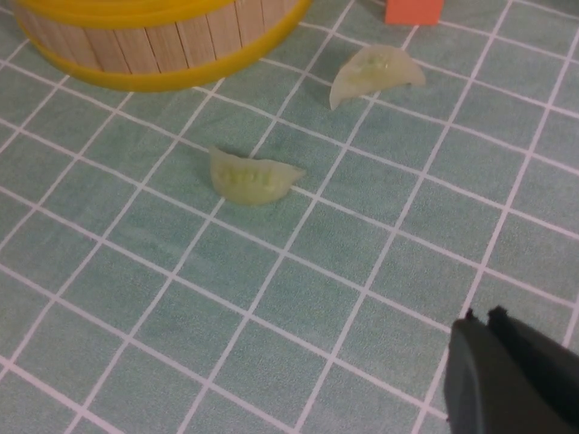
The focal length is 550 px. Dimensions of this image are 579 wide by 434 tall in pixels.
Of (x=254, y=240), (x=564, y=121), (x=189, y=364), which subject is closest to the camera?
(x=189, y=364)

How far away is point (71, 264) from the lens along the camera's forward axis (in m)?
0.31

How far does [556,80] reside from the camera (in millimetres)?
354

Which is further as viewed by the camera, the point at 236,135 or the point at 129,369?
the point at 236,135

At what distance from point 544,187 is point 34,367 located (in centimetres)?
29.6

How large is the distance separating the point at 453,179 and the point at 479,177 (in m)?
0.01

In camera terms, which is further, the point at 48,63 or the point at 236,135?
the point at 48,63

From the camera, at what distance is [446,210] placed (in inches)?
12.36

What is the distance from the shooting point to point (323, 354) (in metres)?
0.28

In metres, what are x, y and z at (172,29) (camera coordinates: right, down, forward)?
(-0.069, -0.111, 0.325)

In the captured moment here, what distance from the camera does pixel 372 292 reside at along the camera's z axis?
0.958ft

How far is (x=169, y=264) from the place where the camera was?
1.004 feet

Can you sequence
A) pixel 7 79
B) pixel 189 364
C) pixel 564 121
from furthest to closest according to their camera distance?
1. pixel 7 79
2. pixel 564 121
3. pixel 189 364

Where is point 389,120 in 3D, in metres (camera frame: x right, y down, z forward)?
(0.062, -0.060, 0.346)

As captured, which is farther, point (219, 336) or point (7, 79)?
point (7, 79)

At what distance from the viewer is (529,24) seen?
0.38m

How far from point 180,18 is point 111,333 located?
18.3 centimetres

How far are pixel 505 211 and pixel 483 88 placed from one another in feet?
0.29

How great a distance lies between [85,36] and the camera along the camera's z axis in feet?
1.09

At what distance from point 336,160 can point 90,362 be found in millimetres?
180

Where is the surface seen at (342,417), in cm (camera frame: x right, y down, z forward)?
(2.5, 9.6, 26.2)

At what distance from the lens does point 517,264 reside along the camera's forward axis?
0.30m

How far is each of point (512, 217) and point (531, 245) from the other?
0.02 metres
